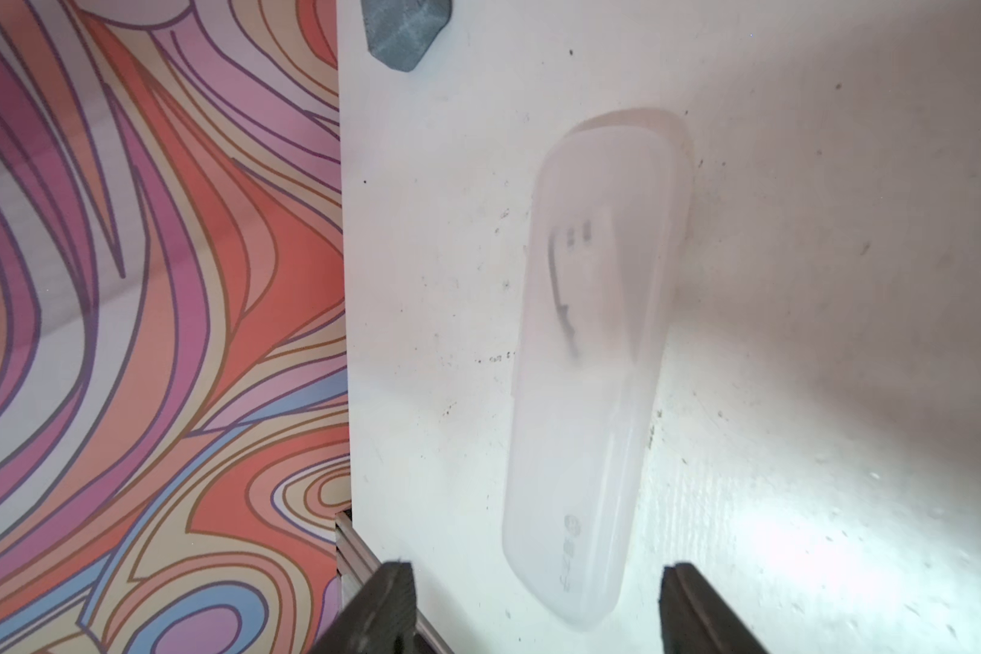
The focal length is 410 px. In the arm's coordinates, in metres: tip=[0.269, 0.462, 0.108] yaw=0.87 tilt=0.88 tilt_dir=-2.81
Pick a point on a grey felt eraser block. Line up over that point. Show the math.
Grey felt eraser block: at (404, 20)
Going straight down, the gripper lands at: (717, 485)
Gap right in the image ≈ -0.193 m
Gap up in the image ≈ 0.241 m
Image right, in the arm's axes = (cos(yaw), sin(yaw)) = (cos(0.87), sin(0.87)) = (0.645, 0.764)
Image up, in the arm's axes = (-sin(yaw), cos(yaw)) = (-0.764, 0.645)
Move = gap right * image right + gap up * image up = -0.193 * (0.645, 0.764) + 0.241 * (-0.764, 0.645) = (-0.309, 0.008) m
Target = tip + move = (0.269, 0.462) + (-0.309, 0.008) = (-0.040, 0.470) m
Length of the move = sqrt((-0.309)^2 + 0.008^2) = 0.309 m
Already lined up (within 0.02 m)? 0.309 >= 0.02, so no
